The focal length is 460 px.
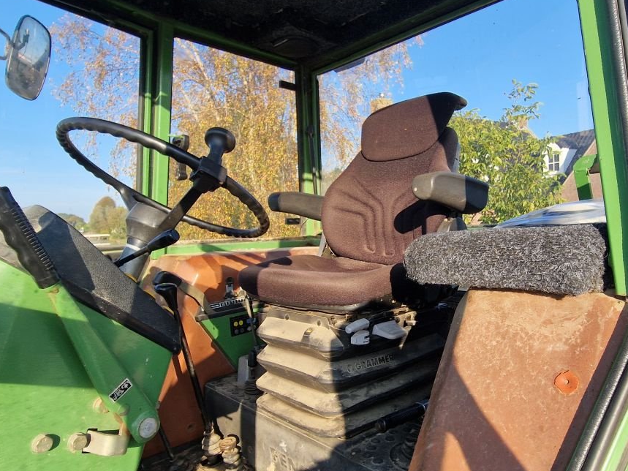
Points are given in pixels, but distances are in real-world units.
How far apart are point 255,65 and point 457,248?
2289 mm

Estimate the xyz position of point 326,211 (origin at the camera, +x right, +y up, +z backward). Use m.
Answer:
(0.06, 0.11, -2.18)

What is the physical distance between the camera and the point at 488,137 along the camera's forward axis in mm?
2883

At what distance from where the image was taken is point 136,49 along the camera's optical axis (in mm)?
2324

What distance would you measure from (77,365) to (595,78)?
3.29 ft

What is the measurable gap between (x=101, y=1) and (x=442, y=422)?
2277mm

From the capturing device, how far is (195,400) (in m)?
1.92

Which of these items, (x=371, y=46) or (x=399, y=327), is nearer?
(x=399, y=327)

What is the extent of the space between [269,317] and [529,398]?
125cm

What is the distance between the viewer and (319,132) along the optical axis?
2.94 metres

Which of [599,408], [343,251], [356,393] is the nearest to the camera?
[599,408]

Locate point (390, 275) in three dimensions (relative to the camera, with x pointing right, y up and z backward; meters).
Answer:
(0.27, -0.14, -1.62)

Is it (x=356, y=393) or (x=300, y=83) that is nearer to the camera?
(x=356, y=393)

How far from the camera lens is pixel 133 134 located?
137cm

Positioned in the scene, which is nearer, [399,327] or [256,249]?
[399,327]

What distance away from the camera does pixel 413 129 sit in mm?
2017

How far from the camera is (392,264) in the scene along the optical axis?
1875 millimetres

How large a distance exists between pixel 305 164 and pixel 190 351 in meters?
1.43

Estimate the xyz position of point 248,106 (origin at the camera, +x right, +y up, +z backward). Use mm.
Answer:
(-417, 831, -2993)

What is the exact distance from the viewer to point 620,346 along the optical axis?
0.63 meters

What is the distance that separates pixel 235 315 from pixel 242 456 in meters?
0.63

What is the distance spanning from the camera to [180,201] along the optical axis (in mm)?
1431

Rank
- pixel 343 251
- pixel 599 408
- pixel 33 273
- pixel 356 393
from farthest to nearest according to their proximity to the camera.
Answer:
pixel 343 251
pixel 356 393
pixel 33 273
pixel 599 408
